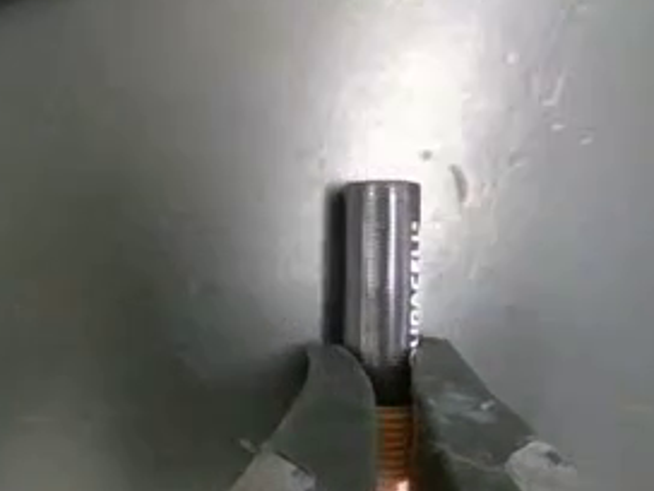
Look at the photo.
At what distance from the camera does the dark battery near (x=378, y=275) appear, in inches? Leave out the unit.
4.1
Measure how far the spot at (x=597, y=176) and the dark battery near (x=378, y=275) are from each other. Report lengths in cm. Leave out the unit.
3.9
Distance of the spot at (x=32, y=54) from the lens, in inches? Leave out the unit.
3.9
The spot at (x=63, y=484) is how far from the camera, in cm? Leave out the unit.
10.3
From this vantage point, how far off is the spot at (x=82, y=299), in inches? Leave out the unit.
4.0
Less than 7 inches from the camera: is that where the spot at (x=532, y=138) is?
yes
